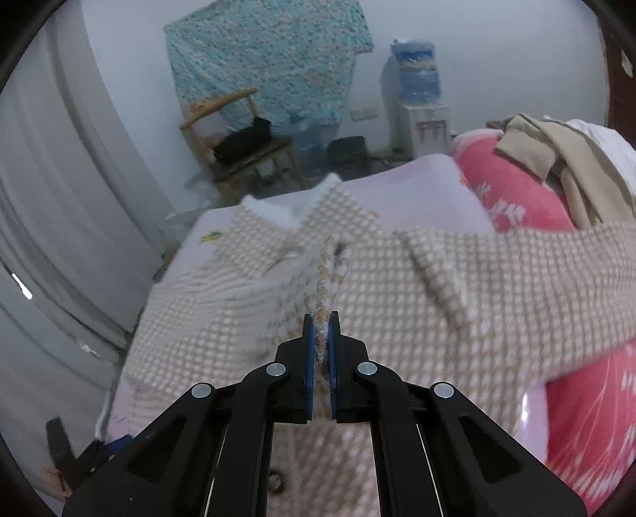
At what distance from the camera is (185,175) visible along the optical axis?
53.07 inches

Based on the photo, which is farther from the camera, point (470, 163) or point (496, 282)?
point (470, 163)

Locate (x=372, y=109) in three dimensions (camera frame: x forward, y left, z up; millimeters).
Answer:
(1277, -290, 932)

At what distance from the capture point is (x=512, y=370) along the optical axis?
0.133 metres

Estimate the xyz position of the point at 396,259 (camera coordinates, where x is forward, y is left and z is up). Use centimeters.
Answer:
(25.0, -7.5, 0.2)

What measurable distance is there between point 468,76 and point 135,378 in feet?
5.754

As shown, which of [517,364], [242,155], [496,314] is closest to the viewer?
[517,364]

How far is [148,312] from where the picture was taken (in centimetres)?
32.1

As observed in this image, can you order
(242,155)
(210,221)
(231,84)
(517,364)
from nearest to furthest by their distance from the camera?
(517,364) → (210,221) → (242,155) → (231,84)

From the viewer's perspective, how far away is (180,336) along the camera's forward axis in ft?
0.894

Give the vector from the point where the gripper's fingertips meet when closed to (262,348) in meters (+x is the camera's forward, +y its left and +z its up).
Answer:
(0.093, 0.063, -0.049)

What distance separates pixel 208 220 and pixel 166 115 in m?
1.316

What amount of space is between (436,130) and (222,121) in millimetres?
1313

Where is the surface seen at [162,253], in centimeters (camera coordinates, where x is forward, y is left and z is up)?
(134.8, 107.3, 5.2)

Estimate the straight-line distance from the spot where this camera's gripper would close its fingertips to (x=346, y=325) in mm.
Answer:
101

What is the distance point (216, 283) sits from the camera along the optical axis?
31.7cm

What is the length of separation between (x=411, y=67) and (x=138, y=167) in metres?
1.572

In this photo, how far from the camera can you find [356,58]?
1.035 m

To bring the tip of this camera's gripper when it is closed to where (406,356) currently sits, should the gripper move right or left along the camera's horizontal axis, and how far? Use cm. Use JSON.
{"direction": "right", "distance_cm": 6.7}

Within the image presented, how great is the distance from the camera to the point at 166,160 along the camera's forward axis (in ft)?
3.859

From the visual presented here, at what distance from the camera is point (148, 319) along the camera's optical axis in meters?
0.310

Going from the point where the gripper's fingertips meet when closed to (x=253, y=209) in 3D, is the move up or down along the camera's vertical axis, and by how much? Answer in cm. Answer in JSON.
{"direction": "up", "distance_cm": 10.9}

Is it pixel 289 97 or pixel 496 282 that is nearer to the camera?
pixel 496 282

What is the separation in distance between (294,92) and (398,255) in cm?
141.4

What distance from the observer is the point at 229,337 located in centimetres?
25.3

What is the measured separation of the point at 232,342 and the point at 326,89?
145.4cm

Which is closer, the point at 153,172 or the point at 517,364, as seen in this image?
the point at 517,364
